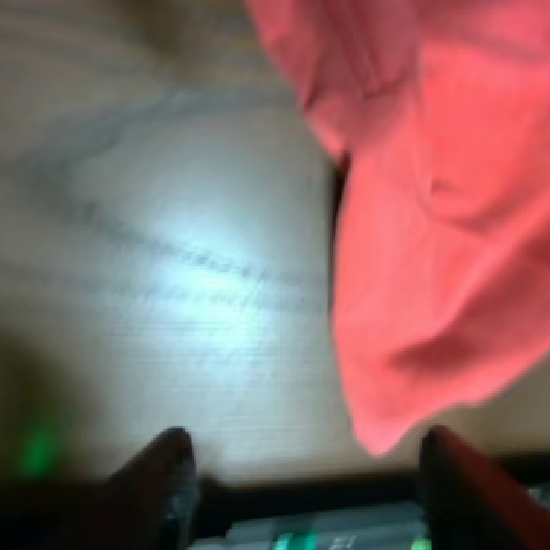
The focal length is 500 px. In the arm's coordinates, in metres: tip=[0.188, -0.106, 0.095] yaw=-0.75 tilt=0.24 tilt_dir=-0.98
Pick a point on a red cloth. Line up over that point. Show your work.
Red cloth: at (533, 119)
Going straight down, the gripper lands at: (239, 229)
Error right in the image ≈ 0.114 m
Error up in the image ≈ 0.036 m
Image right, in the arm's axes = (cos(yaw), sin(yaw)) = (cos(-0.75), sin(-0.75)) = (0.732, -0.682)
Image up, in the arm's axes = (-sin(yaw), cos(yaw)) = (0.682, 0.732)
Move = error right × image right + error up × image up = 0.114 × (0.732, -0.682) + 0.036 × (0.682, 0.732) = (0.108, -0.051) m
New position = tip + move = (0.188, -0.106) + (0.108, -0.051) = (0.296, -0.157) m
Length of the move = √(0.108² + (-0.051)²) = 0.119 m
Lined up before the move (within 0.02 m)? 0.119 ≥ 0.02, so no
